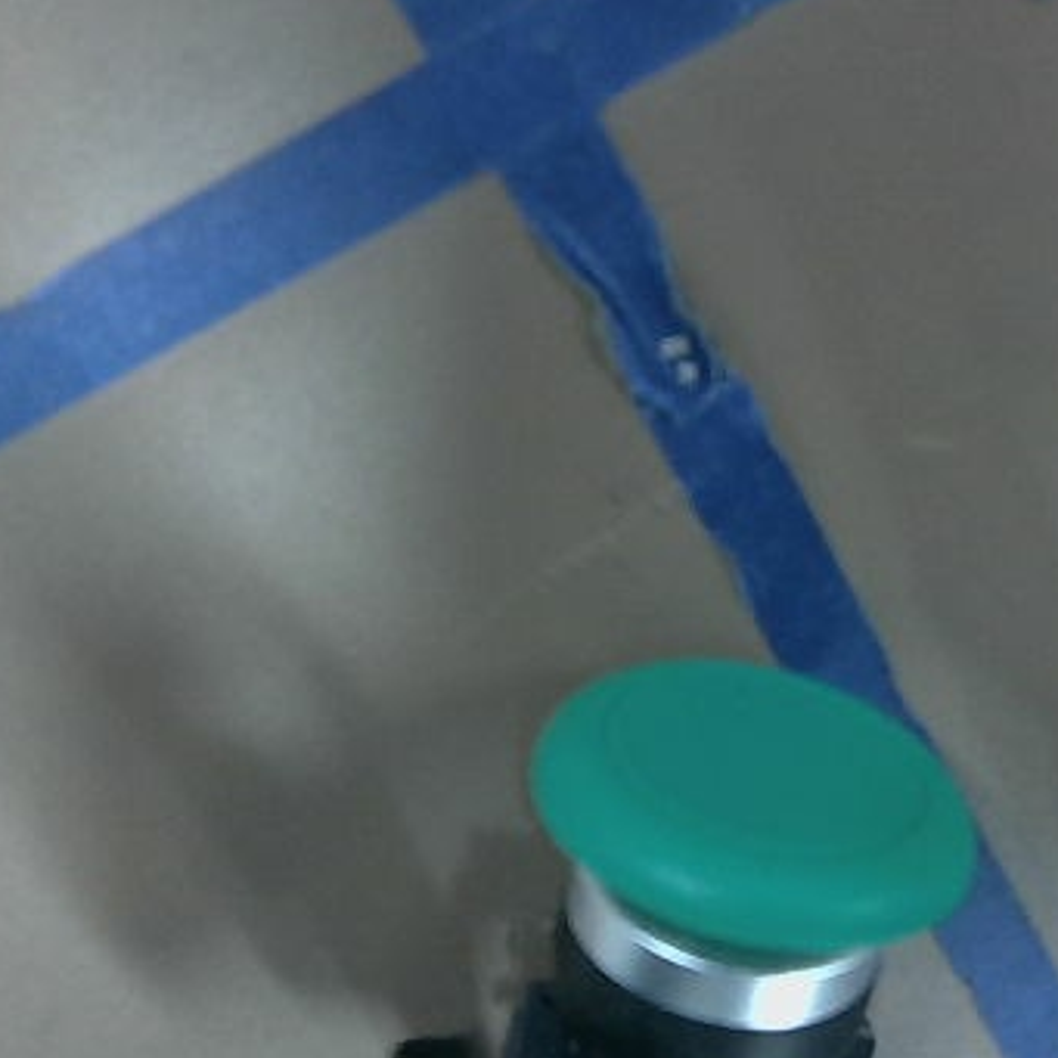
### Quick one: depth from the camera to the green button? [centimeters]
12.1

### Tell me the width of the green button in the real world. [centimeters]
3.9

